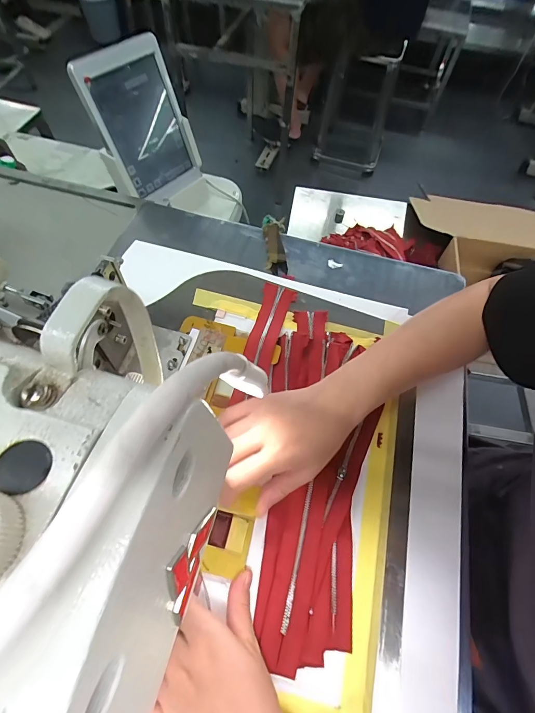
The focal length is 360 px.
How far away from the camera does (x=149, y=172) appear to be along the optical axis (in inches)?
24.51

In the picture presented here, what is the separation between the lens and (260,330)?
415mm

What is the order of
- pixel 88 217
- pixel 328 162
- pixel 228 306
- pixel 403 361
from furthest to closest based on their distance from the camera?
pixel 328 162 > pixel 88 217 > pixel 228 306 > pixel 403 361

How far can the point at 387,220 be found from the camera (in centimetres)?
105.8

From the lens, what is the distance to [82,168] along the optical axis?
746 millimetres

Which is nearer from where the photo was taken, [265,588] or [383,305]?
[265,588]

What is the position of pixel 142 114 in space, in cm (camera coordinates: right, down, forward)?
(-20.7, -40.0, 59.4)

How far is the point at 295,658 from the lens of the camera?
0.897 feet

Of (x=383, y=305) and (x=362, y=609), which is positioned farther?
(x=383, y=305)

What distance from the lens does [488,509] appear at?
15.09 inches

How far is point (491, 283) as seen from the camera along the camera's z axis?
36.4cm

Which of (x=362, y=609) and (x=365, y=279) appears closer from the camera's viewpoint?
(x=362, y=609)

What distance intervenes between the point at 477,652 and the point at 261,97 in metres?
2.842

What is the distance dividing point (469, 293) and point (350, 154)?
203.2 cm

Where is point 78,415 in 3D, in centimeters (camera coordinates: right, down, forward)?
(-5.0, 1.6, 9.5)

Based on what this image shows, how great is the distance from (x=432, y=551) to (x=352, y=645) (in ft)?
0.365

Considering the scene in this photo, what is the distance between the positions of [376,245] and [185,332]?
0.540 meters

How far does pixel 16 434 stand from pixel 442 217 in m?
1.142

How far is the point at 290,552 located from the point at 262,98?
2803mm

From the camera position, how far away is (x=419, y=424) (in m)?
0.374

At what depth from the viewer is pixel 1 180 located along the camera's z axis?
54.7 cm

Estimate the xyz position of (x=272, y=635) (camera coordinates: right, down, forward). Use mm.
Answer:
(4, 215, 276)

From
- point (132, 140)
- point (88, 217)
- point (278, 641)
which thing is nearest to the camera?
point (278, 641)
